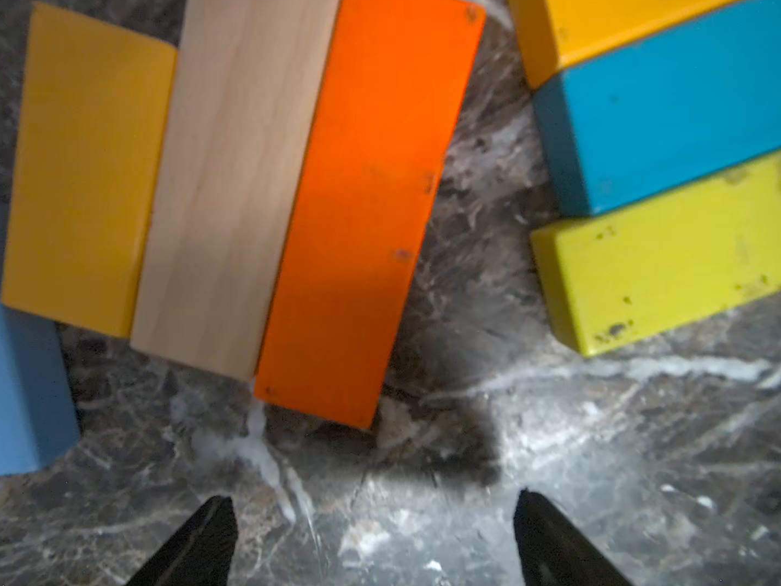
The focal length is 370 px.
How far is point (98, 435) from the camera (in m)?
0.10
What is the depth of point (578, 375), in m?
0.10
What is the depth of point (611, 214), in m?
0.08
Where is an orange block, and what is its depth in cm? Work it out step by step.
Pixel: (405, 39)
Opposite edges: (300, 182), (427, 217)
Size in the image = √((427 - 300)² + (217 - 182)²) = 132 px
Actual size ≈ 2.9 cm
Distance = focal length · actual size / size in the image = 370 · 2.9 / 132 = 8.1 cm
